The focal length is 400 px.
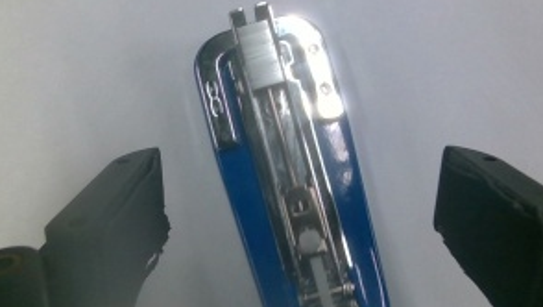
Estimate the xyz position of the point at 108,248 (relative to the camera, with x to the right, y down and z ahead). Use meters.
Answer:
(-0.027, 0.016, 0.066)

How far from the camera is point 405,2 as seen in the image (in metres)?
0.175

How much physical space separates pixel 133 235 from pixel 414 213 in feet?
0.402

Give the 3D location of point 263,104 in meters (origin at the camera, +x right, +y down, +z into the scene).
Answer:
(-0.003, -0.018, 0.146)

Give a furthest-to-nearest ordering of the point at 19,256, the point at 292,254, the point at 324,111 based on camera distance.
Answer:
the point at 324,111 > the point at 292,254 > the point at 19,256

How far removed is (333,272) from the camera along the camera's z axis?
136 mm

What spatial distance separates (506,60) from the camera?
6.72 inches

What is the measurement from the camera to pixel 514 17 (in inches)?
6.79

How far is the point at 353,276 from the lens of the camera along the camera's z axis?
138 mm

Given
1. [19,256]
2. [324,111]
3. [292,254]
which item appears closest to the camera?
[19,256]

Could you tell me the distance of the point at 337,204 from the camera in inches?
6.10

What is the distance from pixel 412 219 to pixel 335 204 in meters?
0.038

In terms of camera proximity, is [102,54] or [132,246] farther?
[102,54]

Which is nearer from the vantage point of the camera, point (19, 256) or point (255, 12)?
point (19, 256)

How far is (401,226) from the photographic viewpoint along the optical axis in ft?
0.543

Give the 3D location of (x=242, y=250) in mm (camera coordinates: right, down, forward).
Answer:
(-12, 40, 167)

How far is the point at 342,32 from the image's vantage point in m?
0.175

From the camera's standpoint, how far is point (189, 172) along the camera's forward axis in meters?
0.172

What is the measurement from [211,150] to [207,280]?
54 mm

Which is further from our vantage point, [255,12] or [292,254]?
[255,12]

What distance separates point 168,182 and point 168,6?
8.0 cm

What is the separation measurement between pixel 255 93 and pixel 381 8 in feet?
0.246

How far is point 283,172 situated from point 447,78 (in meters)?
0.085
